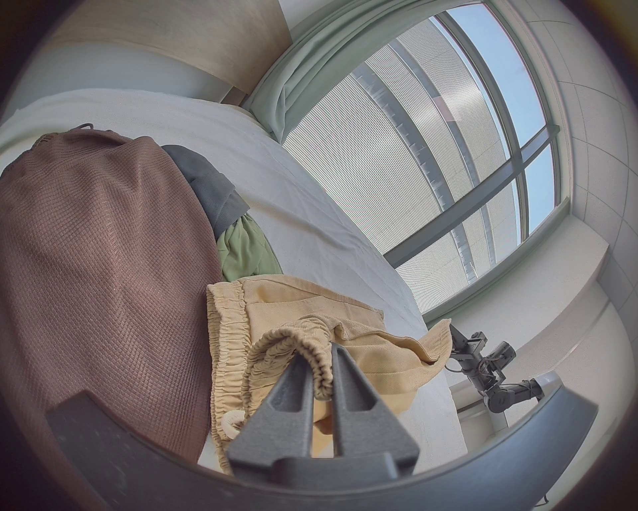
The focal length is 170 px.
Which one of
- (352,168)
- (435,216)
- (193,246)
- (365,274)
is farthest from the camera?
(435,216)

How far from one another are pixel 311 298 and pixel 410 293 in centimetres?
148.8

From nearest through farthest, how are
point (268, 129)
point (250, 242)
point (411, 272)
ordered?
point (250, 242) → point (268, 129) → point (411, 272)

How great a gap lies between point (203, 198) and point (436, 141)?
144.2 cm

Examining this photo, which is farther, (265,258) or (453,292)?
(453,292)

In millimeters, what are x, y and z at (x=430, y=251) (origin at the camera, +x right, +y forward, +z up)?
(995, 1365, 45)

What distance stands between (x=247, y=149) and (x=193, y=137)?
0.20 metres

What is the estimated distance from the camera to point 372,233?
4.539 feet

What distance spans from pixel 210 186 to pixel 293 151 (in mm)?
993

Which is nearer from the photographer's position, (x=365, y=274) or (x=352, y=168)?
(x=365, y=274)

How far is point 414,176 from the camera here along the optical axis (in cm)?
109.3

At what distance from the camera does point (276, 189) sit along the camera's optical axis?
17.30 inches

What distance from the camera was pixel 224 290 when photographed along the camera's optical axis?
0.14m

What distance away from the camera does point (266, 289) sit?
176 mm

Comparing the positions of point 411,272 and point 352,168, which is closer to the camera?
point 352,168

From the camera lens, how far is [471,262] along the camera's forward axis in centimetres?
141.4

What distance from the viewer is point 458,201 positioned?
1184 mm

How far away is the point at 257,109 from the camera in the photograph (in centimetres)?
71.1

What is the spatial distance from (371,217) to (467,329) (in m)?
1.66

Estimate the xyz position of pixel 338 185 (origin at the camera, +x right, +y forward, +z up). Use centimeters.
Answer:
(13.5, 112.9, 49.0)

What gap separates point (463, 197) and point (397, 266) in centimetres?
85.3

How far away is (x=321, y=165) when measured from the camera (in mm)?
1041

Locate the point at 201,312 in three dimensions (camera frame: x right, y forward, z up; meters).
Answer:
(-0.098, 0.122, -0.047)
